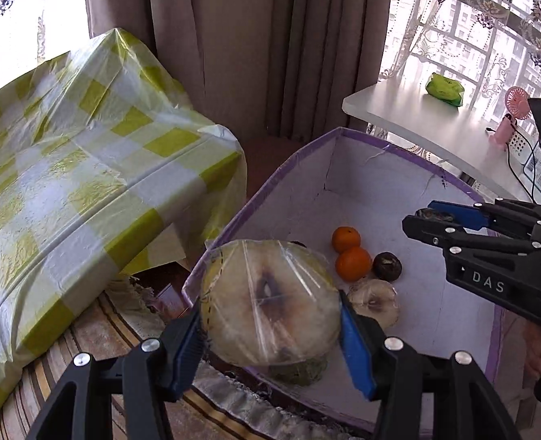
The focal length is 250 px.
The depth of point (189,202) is 22.7cm.
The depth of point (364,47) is 55.7cm.
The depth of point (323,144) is 30.7cm.
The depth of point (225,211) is 31.3cm.
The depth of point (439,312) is 25.9cm.
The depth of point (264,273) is 10.4cm.
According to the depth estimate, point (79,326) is 14.3cm from the camera.
